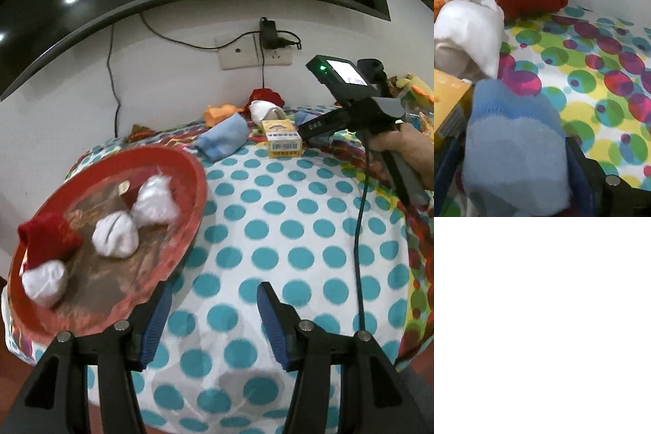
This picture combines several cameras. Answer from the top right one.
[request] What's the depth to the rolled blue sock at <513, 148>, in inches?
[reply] That's 3.2 inches.
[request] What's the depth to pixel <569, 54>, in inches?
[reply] That's 7.0 inches.
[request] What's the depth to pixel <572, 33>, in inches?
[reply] That's 7.7 inches.
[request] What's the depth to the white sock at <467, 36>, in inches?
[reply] That's 4.5 inches.
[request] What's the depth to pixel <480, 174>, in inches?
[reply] That's 3.0 inches.
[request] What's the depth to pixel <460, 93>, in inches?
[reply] That's 4.3 inches.
